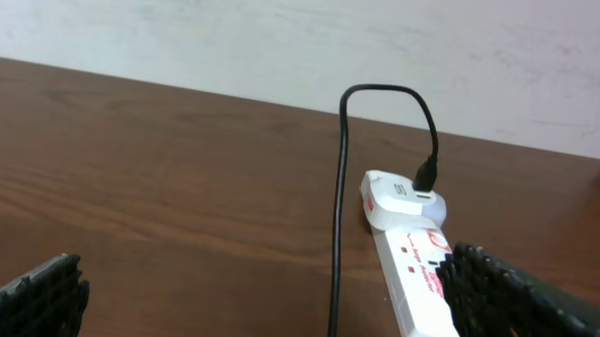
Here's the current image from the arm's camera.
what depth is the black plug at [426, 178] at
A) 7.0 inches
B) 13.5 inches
B) 13.5 inches
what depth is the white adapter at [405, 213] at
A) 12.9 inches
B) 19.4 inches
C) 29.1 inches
A) 12.9 inches
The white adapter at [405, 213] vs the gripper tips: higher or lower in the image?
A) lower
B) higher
B) higher
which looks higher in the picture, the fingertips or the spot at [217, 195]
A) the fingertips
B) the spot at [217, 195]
B) the spot at [217, 195]
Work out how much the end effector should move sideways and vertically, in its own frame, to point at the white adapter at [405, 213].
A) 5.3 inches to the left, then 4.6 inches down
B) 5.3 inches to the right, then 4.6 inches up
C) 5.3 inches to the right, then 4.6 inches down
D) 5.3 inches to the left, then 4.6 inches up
C) 5.3 inches to the right, then 4.6 inches down
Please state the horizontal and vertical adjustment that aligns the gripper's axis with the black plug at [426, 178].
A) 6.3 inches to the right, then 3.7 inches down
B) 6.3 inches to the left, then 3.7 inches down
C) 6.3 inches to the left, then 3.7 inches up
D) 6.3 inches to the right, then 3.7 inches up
A) 6.3 inches to the right, then 3.7 inches down
